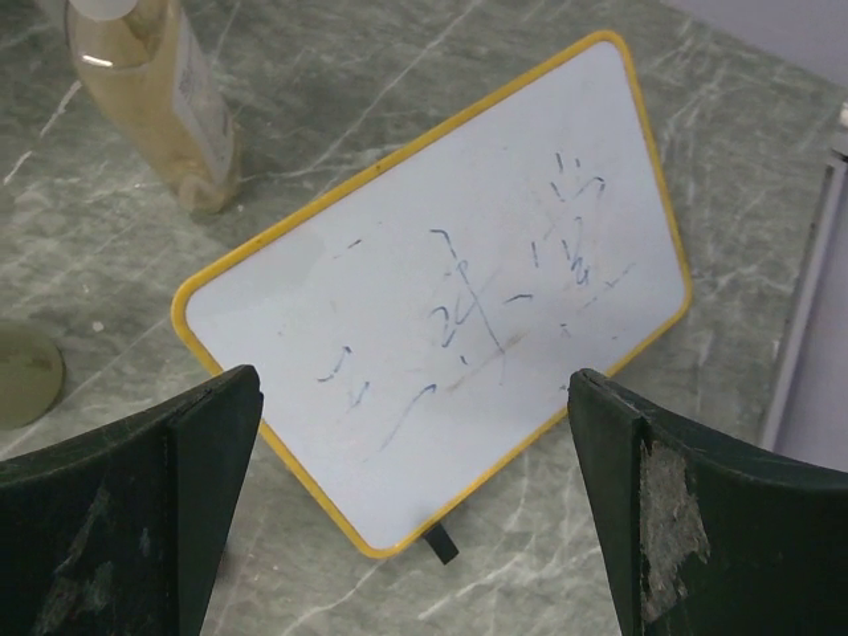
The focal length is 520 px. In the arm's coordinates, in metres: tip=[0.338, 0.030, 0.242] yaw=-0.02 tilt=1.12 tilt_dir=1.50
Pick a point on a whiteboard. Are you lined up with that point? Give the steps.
Whiteboard: pixel (416, 321)
Where the gripper would land, going straight down: (401, 407)
Gap right in the image ≈ 0.008 m
Gap up in the image ≈ 0.047 m
Image right, in the arm's axes = (cos(yaw), sin(yaw)) = (cos(-0.02), sin(-0.02)) = (1.000, -0.020)
Image up, in the arm's axes = (-sin(yaw), cos(yaw)) = (0.020, 1.000)
Move = gap right × image right + gap up × image up = 0.008 × (1.000, -0.020) + 0.047 × (0.020, 1.000) = (0.009, 0.047) m
Target = tip + move = (0.338, 0.030) + (0.009, 0.047) = (0.347, 0.077) m
Distance to move = √(0.009² + 0.047²) = 0.048 m
Lined up (within 0.02 m)? 0.048 ≥ 0.02, so no
